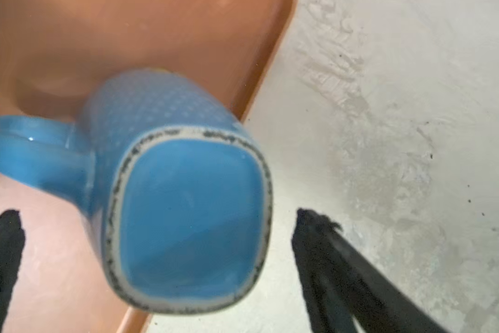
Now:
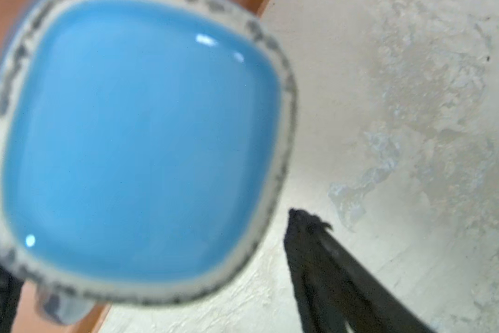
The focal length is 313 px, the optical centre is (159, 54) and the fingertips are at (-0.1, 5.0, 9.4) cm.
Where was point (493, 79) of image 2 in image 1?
[438, 173]
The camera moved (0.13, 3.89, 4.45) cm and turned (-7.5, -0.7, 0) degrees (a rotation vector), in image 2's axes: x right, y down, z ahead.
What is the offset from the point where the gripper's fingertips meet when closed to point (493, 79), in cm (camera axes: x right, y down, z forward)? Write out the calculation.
In image 1: (438, 173)
Lens distortion: small
Corrected for the turn = (438, 173) rotated by (7.5, 0.7, 0) degrees = (434, 129)
Disparity in x = 434 - 493 = -59 px
Pixels from centre = 434 - 159 = 275 px
Depth = (focal length * move right - pixels from centre * move ahead) / disparity = (313 * 0.13 - 275 * 4.45) / (-59) = (40.69 - 1223.75) / (-59) = -1183.06 / (-59) = 20.1 cm
Right of the camera ≈ 21.6 cm
Down from the camera ≈ 1.5 cm
Offset = (right, down, depth) - fingertips = (21.6, 1.5, 20.1) - (-0.1, 5.0, 9.4) = (21.7, -3.5, 10.7) cm
Is that point where the fingertips would close? no
